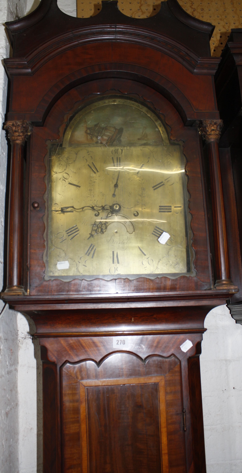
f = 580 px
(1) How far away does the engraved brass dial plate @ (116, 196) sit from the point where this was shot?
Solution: 136cm.
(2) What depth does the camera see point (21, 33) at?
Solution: 142cm.
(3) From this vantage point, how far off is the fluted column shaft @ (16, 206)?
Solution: 131cm.
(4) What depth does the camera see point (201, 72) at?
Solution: 142cm.
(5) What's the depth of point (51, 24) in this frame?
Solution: 143cm.
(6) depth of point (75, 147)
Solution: 139cm.
